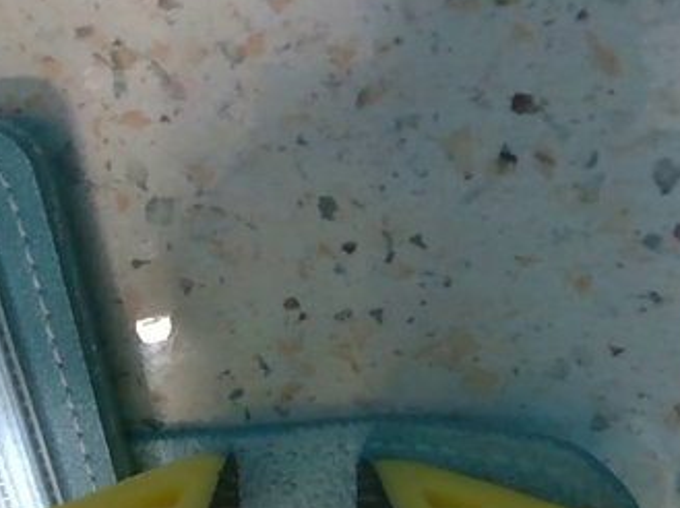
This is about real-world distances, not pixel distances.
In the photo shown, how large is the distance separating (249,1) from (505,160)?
0.028 m

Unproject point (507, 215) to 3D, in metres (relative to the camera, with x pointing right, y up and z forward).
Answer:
(0.016, 0.004, 0.078)

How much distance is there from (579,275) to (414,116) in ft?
0.073

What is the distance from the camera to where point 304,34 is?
0.244ft

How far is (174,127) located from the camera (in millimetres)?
80

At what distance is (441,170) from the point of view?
0.078 m

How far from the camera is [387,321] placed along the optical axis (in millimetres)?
85

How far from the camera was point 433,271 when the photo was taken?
82 millimetres

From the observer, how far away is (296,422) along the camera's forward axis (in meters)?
0.092

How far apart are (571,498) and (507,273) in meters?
0.025

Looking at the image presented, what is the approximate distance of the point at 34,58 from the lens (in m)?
0.080

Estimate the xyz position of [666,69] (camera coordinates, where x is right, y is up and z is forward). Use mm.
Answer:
(28, 16, 71)

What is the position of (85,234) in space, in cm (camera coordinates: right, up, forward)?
(-2.8, 0.2, 8.7)

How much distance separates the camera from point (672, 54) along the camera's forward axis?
0.230 ft

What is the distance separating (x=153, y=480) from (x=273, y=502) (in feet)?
0.058

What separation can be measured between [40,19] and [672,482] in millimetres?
80

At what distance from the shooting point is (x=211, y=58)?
7.7 centimetres

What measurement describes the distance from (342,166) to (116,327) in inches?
1.29
